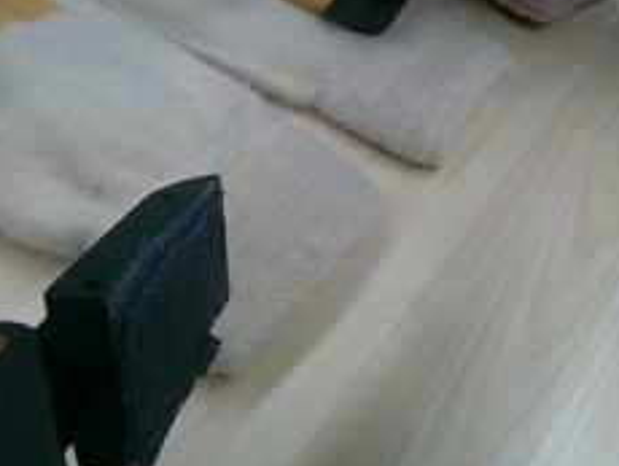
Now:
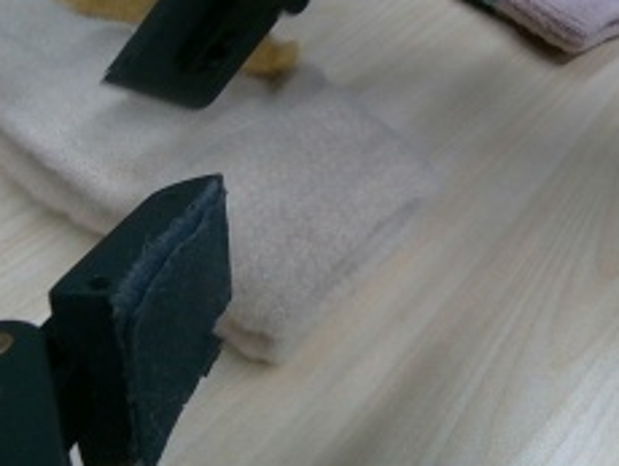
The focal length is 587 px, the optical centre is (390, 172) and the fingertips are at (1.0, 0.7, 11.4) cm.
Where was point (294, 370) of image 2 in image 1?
[257, 380]
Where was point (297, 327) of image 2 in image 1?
[261, 334]
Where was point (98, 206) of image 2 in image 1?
[32, 220]
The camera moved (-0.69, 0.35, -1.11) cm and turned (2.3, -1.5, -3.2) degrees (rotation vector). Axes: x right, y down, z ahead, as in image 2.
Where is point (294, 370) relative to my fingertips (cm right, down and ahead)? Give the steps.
Match in image 1: (257, 380)
Lens distortion: small
Corrected for the turn = (257, 380) rotated by (-2.3, 1.5, 3.2) degrees = (259, 398)
Parallax in x = 259 − 294 = -35 px
Pixels from centre = 259 − 390 = -131 px
Depth = (focal length × move right − pixels from centre × move ahead) / parallax = (587 × (-0.69) − (-131) × (-1.11)) / (-35) = (-405.03 − 145.41) / (-35) = -550.44 / (-35) = 15.7 cm
Right of the camera = (x − centre x) × depth / focal length = (294 − 390) × 15.7 / 587 = -2.6 cm
Down from the camera = (y − centre y) × depth / focal length = (370 − 172) × 15.7 / 587 = 5.3 cm
Offset = (right, down, depth) − fingertips = (-2.6, 5.3, 15.7) − (1.0, 0.7, 11.4) = (-3.6, 4.6, 4.3) cm
Between the fingers? no
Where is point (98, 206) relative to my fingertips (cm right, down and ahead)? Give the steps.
Match in image 1: (32, 220)
Lens distortion: small
Corrected for the turn = (32, 220) rotated by (-2.3, 1.5, 3.2) degrees = (49, 223)
Parallax in x = 49 − 98 = -49 px
Pixels from centre = 49 − 390 = -341 px
Depth = (focal length × move right − pixels from centre × move ahead) / parallax = (587 × (-0.69) − (-341) × (-1.11)) / (-49) = (-405.03 − 378.51) / (-49) = -783.54 / (-49) = 16.0 cm
Right of the camera = (x − centre x) × depth / focal length = (98 − 390) × 16.0 / 587 = -8.0 cm
Down from the camera = (y − centre y) × depth / focal length = (206 − 172) × 16.0 / 587 = 0.9 cm
Offset = (right, down, depth) − fingertips = (-8.0, 0.9, 16.0) − (1.0, 0.7, 11.4) = (-9.0, 0.2, 4.6) cm
Between the fingers? no
